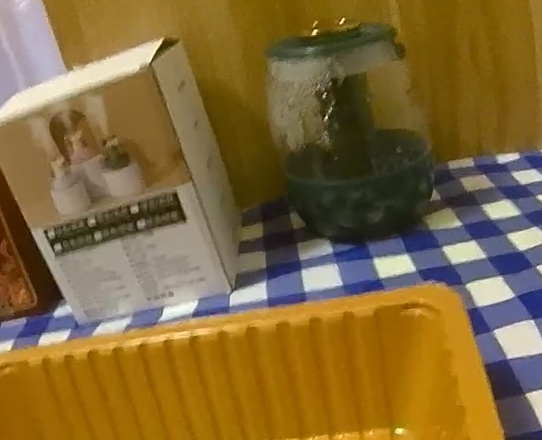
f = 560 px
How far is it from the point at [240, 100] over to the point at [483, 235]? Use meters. It comes to 0.243 m.
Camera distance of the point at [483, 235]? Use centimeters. Depth: 42.6 cm.
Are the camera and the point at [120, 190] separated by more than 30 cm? yes
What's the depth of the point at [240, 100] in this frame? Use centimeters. About 51.8 cm.
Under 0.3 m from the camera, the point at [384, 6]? no
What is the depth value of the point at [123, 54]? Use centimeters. 41.4 cm from the camera.
